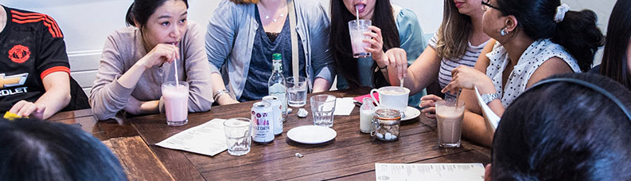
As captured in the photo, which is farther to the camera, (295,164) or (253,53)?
(253,53)

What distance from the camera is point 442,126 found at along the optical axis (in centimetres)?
207

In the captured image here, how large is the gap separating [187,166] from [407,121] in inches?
30.8

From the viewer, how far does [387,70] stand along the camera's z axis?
2871 mm

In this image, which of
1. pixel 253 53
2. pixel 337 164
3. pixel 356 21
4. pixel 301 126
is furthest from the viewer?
pixel 253 53

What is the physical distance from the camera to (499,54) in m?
2.48

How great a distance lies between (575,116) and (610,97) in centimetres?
6

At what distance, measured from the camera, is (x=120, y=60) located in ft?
8.91

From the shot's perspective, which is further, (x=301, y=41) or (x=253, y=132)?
(x=301, y=41)

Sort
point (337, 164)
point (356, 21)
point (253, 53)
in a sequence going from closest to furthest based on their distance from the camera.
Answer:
1. point (337, 164)
2. point (356, 21)
3. point (253, 53)

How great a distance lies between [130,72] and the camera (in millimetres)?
2433

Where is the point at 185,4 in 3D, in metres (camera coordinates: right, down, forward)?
(-0.48, -0.32, 2.64)

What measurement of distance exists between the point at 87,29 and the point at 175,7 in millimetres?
1308

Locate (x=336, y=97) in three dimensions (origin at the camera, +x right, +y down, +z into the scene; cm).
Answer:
(8, 3, 272)

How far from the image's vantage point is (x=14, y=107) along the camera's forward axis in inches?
94.9

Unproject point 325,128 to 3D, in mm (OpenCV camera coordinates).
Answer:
(34, 124, 2264)

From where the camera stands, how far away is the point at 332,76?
3389mm

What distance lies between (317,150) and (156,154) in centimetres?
48

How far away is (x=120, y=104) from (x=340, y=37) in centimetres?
120

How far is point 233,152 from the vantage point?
6.83ft

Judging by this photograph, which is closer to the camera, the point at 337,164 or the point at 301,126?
the point at 337,164

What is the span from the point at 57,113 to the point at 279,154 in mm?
988

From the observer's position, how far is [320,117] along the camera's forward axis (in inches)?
91.1
